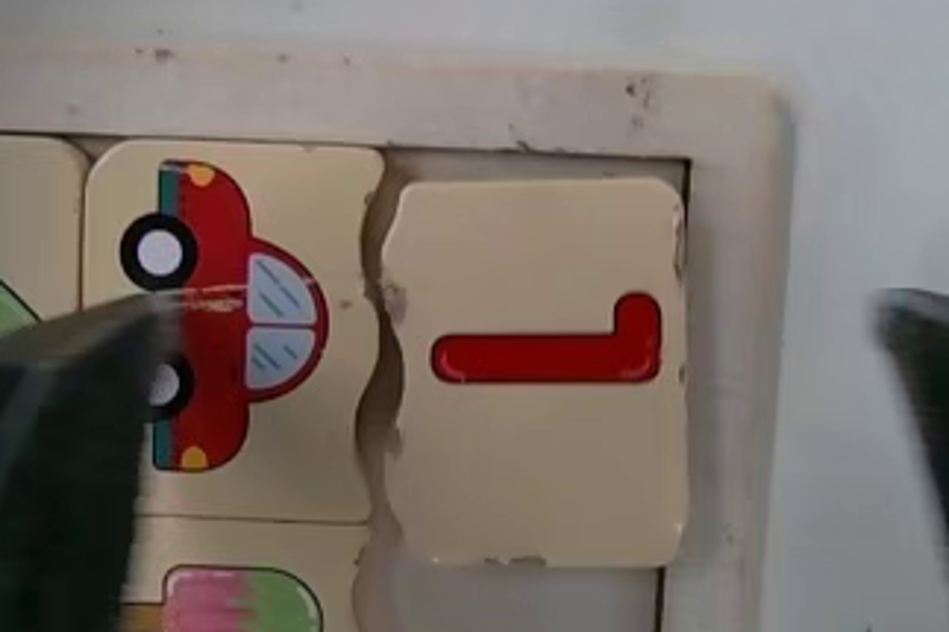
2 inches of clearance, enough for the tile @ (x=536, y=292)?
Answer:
Yes.
